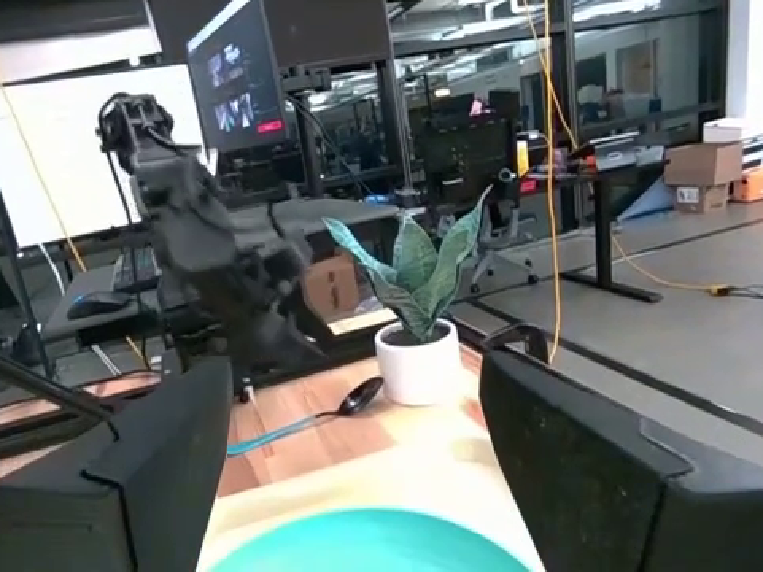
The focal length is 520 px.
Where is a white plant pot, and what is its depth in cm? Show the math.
Position in the image: (422, 367)
Edge pixels: (378, 366), (460, 360)
Size in pixels = sqrt((460 - 378)^2 + (366 - 360)^2) = 82 px
Physical size ≈ 9.5 cm
Depth = focal length * physical size / size in pixels = 520 * 9.5 / 82 = 60.2 cm
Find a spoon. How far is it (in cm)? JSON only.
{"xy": [358, 398], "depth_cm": 60.7}
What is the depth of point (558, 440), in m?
0.08
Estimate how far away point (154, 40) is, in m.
2.94
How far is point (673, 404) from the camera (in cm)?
187.1
